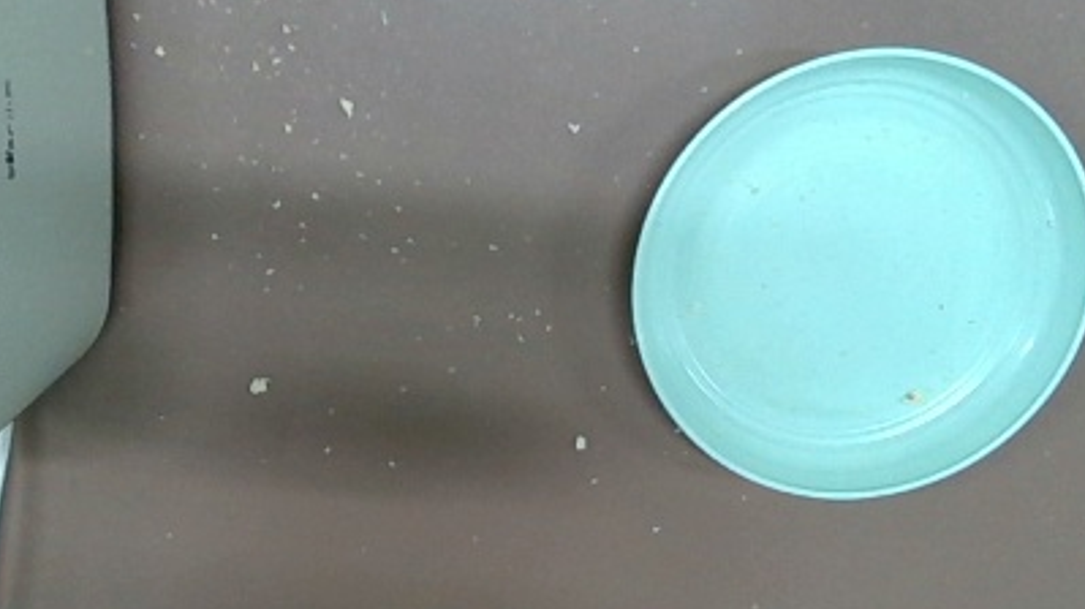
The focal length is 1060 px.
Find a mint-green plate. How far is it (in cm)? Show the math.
Location: (868, 254)
Endpoints: (867, 53), (867, 496)
Span in the image = 496 - 53 = 443 px
Physical span ≈ 19.9 cm
Depth = focal length · physical span / span in the image = 1060 · 19.9 / 443 = 47.6 cm
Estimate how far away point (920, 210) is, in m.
0.460
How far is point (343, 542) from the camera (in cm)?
51.1
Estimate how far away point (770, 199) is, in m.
0.460
